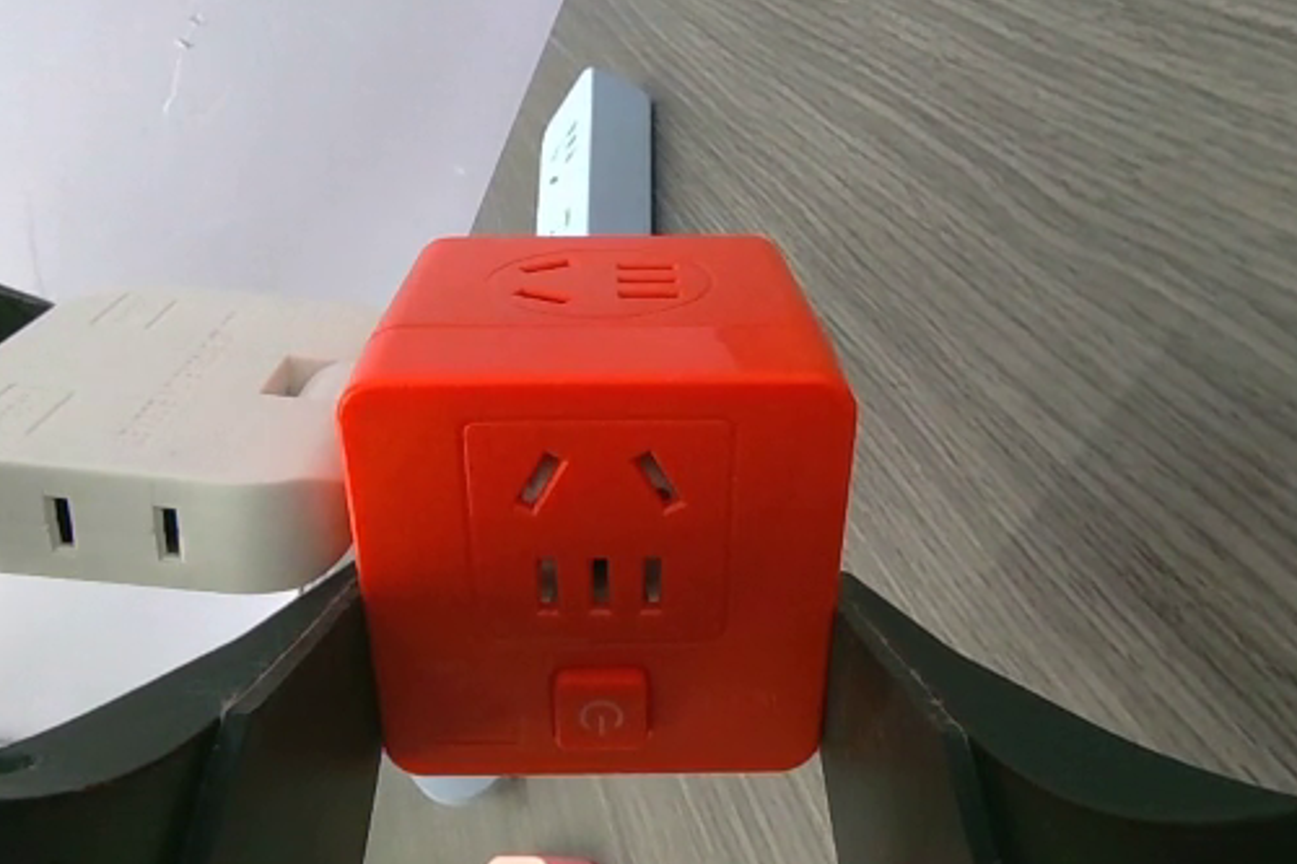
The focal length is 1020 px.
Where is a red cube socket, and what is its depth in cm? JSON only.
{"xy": [600, 429], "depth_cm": 11.3}
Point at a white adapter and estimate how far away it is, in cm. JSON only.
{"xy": [595, 154], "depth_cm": 35.2}
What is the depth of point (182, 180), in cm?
58.1
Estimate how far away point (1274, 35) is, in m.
0.16
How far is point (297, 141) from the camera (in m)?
0.58
